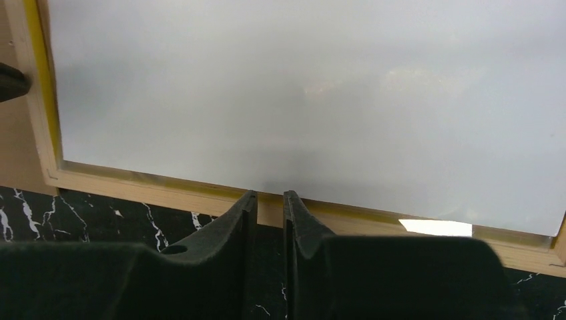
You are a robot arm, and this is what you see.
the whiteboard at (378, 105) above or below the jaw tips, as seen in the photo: Above
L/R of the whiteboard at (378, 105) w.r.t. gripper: Right
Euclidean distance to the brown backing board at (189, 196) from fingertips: 7 centimeters
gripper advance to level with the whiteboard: 4 centimeters
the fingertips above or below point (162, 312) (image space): Above
